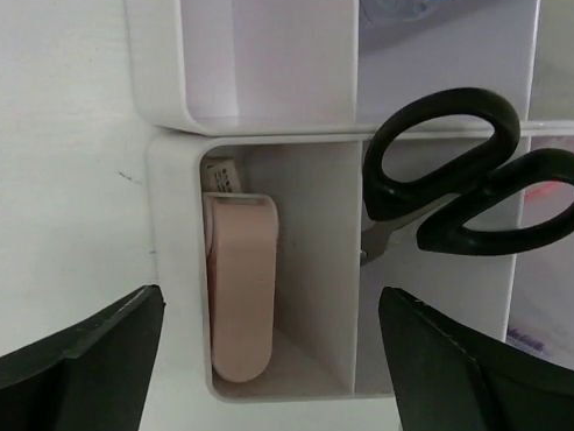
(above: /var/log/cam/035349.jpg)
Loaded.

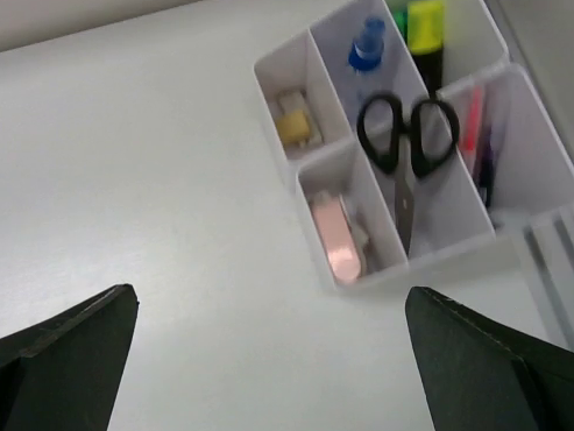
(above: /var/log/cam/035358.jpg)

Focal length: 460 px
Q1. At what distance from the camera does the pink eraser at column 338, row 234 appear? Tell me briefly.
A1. 32.7cm or so.

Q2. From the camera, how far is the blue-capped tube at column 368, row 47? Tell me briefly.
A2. Around 32.8cm.

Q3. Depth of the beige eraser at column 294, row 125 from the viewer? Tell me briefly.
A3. Its depth is about 38.7cm.

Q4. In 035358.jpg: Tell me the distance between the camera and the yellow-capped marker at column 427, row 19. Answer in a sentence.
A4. The camera is 33.9cm from the yellow-capped marker at column 427, row 19.

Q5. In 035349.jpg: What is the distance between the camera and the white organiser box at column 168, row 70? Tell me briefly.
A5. 14.6cm or so.

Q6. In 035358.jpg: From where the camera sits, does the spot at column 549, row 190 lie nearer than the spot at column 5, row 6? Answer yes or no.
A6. yes

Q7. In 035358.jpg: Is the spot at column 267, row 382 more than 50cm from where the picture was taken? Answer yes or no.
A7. no

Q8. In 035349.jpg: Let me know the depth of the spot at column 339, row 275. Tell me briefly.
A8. Approximately 16.6cm.

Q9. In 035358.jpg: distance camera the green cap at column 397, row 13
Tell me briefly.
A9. About 34.6cm.

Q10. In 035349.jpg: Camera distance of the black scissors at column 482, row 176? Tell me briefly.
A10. The depth is 13.9cm.

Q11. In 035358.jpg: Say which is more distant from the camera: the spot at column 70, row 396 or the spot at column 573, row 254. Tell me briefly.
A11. That would be the spot at column 573, row 254.

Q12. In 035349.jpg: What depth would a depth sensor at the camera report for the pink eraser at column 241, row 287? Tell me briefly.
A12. It's about 16.1cm away.

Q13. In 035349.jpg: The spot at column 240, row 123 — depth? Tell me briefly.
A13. I'd estimate 20.1cm.

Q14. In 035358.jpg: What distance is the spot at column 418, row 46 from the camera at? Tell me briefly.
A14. The spot at column 418, row 46 sits about 34.6cm away.

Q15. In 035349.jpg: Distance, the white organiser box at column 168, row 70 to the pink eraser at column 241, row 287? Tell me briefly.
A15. Straight line: 7.6cm.

